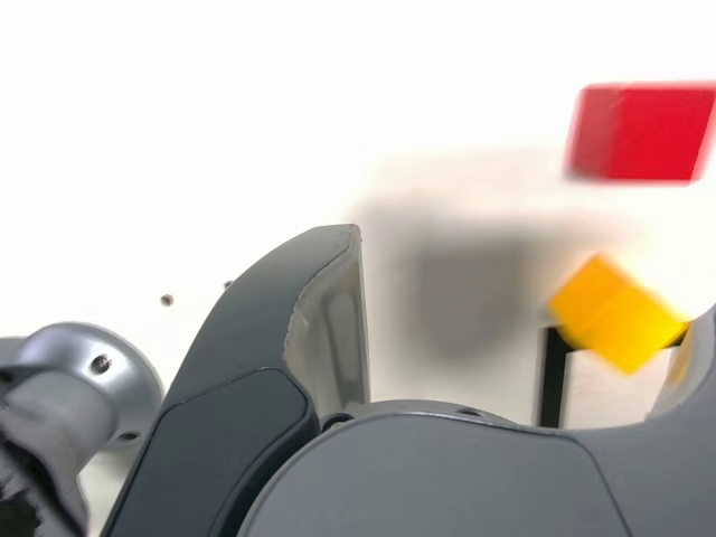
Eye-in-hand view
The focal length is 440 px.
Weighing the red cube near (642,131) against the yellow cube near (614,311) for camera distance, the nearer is the red cube.
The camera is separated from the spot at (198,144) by 23.7 centimetres.
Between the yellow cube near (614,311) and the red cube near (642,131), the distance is 8.4 centimetres.
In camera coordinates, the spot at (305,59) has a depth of 21.6 centimetres.
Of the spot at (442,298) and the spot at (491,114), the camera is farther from the spot at (442,298).
